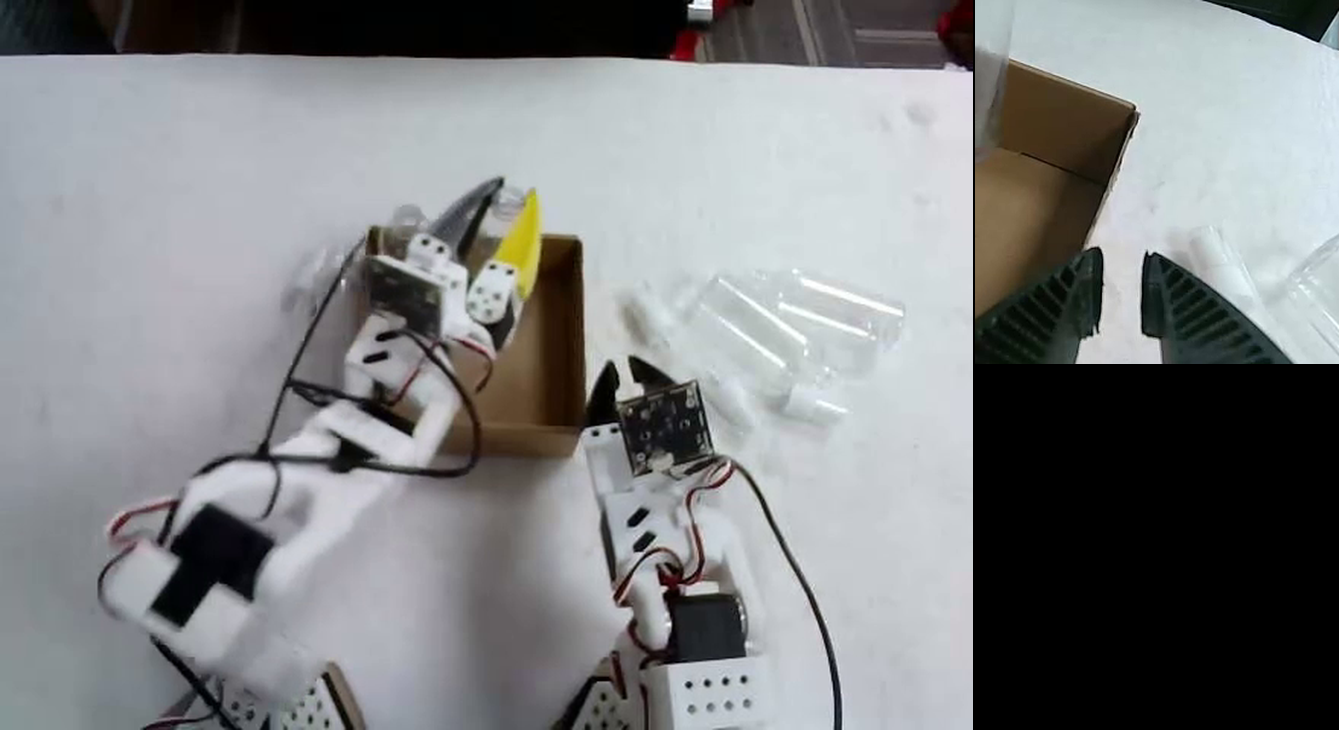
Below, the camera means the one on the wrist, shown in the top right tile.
Query: Checking: how far is the box at 1079,97 from point 1121,229?
Result: 6.8 cm
Query: Does the gap between the lens and point 1128,249 exceed 10 cm? Write 1 for yes and 0 for no.
Result: 1
Query: What is the direct line distance between point 1223,15 and point 1145,37?
Result: 8.6 cm
Query: Give the depth of the box at 1079,97 relative to the camera.
Result: 24.7 cm
